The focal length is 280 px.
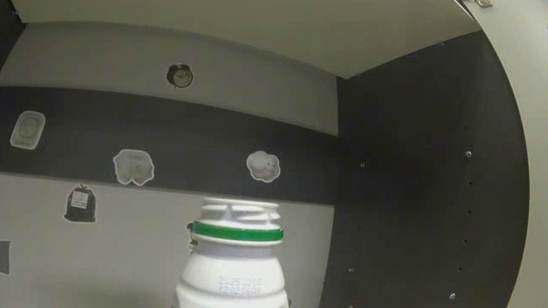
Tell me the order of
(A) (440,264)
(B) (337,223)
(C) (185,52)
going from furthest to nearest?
(B) (337,223), (C) (185,52), (A) (440,264)

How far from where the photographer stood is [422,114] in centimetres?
28.6

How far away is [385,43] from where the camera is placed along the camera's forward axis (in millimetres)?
312

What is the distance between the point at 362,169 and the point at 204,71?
0.250 metres

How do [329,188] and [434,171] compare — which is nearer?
[434,171]

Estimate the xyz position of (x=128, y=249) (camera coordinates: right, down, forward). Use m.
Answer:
(-0.154, 0.114, 0.244)

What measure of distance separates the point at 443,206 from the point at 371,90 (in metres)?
0.208

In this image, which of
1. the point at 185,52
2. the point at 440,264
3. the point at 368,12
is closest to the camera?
the point at 440,264

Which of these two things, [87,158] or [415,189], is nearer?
[87,158]

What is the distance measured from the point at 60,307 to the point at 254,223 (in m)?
0.293

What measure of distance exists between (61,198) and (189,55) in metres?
0.246

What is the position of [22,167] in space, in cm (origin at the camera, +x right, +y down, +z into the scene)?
(-26.3, 0.3, 19.9)

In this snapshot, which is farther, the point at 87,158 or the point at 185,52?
the point at 185,52

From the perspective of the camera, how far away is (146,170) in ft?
0.884

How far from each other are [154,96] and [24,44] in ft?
0.687

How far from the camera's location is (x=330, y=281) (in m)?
0.353

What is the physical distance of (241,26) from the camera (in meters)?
0.313

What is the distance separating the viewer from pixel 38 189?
8.09 inches

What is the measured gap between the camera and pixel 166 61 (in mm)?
302

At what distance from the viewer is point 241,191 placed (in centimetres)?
31.9

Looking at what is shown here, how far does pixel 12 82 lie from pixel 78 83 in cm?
9.4

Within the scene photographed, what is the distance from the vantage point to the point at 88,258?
8.65 inches

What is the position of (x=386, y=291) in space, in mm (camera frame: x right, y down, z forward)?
(142, 174, 267)
